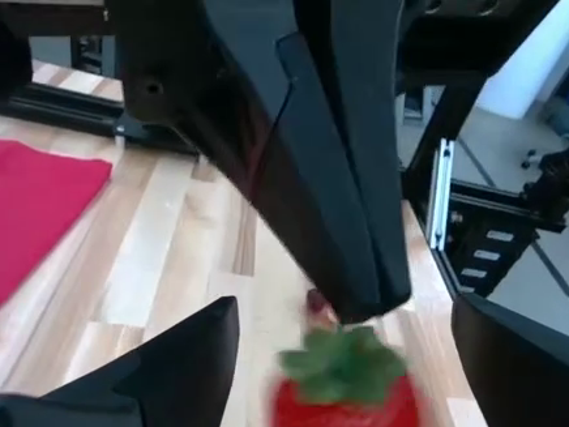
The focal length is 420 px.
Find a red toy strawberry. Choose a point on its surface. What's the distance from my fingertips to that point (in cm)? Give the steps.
Where the fingertips would meet: pixel (343, 313), depth ≈ 11.0 cm
Red toy strawberry: pixel (345, 413), depth ≈ 8.3 cm
Forward = object depth - fingertip depth = 8.3 - 11.0 = -2.7 cm
Right of the fingertips ≈ -0.2 cm
Down from the fingertips ≈ 1.5 cm
Straight-line distance = √(forward² + right² + down²) = √((-2.7)² + (-0.2)² + 1.5²) = 3.1 cm
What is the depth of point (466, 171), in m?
3.09
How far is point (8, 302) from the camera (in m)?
0.33
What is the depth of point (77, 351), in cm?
31.5
